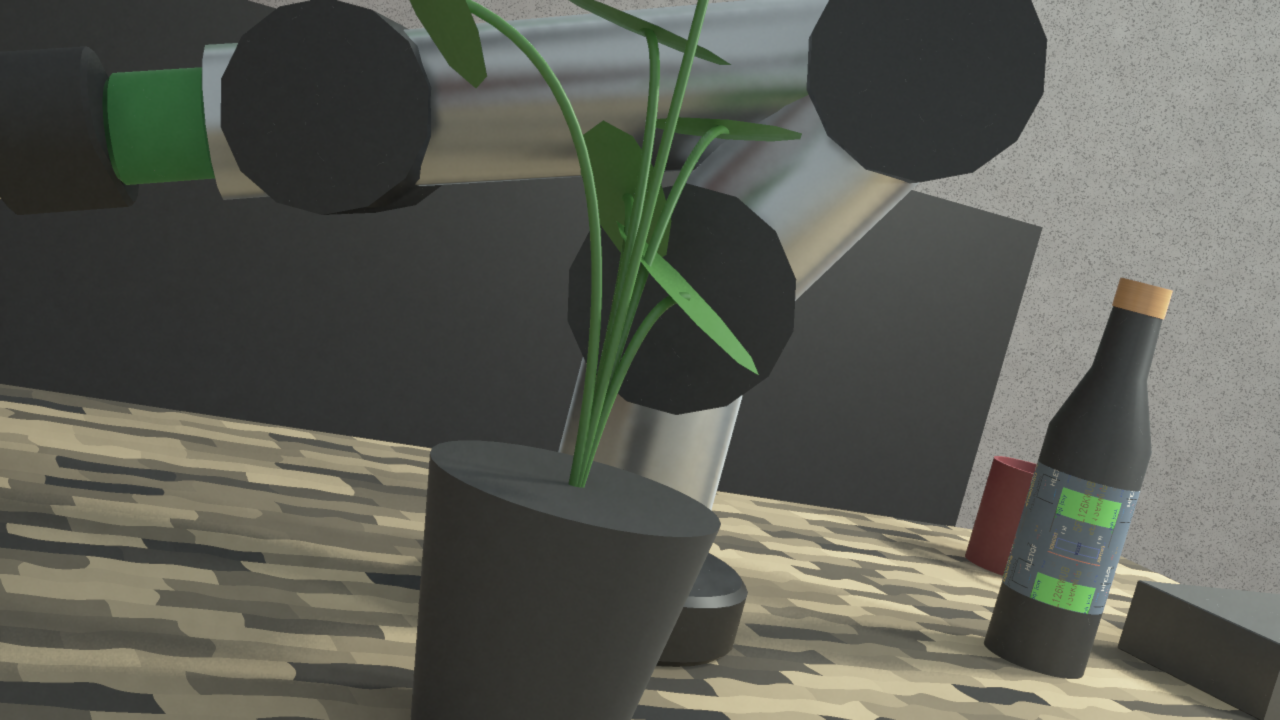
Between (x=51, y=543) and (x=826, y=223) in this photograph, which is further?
(x=826, y=223)

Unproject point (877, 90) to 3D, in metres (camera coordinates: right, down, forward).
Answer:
(0.105, -0.119, 0.666)

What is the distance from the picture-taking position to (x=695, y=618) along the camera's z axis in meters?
0.701

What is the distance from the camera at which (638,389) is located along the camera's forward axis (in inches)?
27.03

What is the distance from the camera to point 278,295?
1.183 meters

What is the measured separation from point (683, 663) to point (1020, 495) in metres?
0.483

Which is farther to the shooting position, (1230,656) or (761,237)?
(1230,656)

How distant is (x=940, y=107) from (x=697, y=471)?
203mm

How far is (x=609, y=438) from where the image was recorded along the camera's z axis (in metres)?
0.711

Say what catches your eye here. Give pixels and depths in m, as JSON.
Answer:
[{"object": "bottle", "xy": [1082, 499], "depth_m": 0.856}]

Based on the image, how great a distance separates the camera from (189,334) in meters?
1.159

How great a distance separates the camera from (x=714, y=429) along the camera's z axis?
719 mm

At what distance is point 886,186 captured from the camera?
2.295 feet

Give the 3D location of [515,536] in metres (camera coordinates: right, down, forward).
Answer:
(-0.042, 0.060, 0.511)

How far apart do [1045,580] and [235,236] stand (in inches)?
25.88

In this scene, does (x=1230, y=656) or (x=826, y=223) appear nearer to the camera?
(x=826, y=223)

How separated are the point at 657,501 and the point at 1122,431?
389mm

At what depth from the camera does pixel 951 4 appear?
0.660 m
